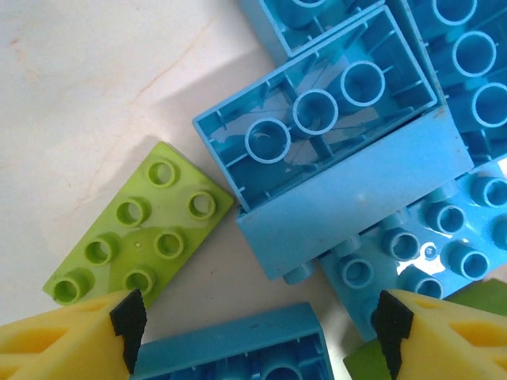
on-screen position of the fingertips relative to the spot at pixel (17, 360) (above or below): above
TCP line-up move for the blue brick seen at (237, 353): 0.3 inches to the left, then 0.5 inches down
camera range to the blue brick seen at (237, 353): 3.6 inches
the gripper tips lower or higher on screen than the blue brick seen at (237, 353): higher
